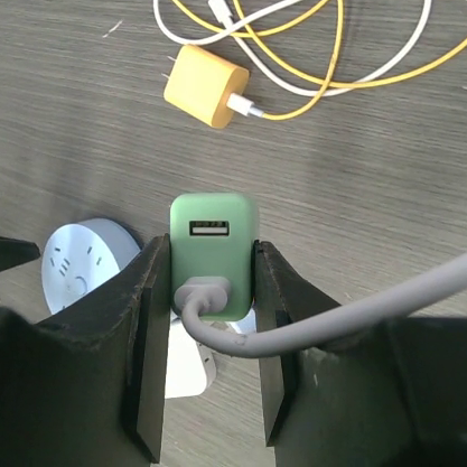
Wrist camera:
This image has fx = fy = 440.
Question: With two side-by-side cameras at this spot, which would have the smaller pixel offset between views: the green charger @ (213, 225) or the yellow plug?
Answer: the yellow plug

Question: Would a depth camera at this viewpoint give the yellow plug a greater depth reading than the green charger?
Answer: yes

